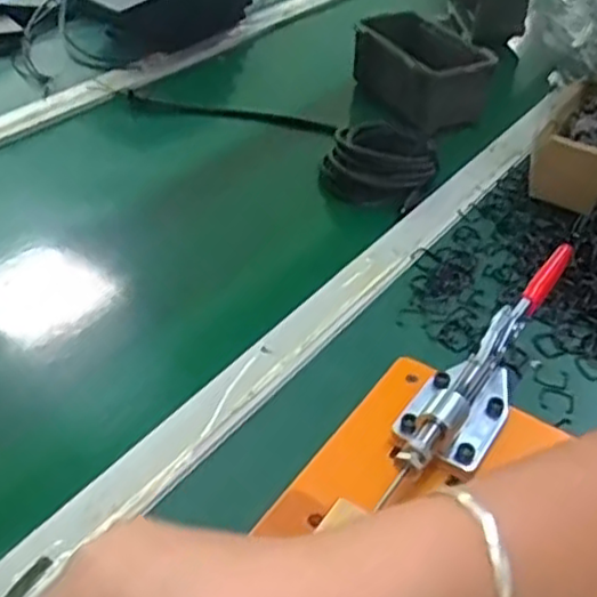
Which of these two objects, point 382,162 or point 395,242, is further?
point 382,162

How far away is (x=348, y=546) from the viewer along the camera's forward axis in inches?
10.40

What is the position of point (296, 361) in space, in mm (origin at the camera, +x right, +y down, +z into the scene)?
(-1, 47, 589)

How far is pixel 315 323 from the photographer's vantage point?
0.61 m

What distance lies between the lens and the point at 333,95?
111.2 centimetres

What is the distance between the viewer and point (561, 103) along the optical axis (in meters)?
0.77

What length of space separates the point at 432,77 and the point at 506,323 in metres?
0.44

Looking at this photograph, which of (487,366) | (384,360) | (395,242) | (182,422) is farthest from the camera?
(395,242)

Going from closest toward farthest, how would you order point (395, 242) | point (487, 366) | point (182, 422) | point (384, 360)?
point (487, 366) < point (182, 422) < point (384, 360) < point (395, 242)

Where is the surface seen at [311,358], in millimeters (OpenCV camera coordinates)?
(10, 45, 592)

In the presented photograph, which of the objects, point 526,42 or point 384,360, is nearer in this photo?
point 384,360

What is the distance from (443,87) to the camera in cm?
82.2

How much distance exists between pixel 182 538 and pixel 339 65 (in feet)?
3.03

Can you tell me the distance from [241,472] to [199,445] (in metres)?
0.03

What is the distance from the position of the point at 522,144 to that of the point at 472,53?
135mm

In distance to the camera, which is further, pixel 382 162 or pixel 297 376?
pixel 382 162

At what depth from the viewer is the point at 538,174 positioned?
2.417 feet

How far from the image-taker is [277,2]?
45.49 inches

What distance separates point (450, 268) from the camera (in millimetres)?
675

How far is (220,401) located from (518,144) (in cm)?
44.3

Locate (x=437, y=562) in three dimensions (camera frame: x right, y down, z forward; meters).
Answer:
(0.047, 0.088, 0.263)

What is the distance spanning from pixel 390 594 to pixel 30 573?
27.2 cm

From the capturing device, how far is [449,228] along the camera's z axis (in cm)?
71.8
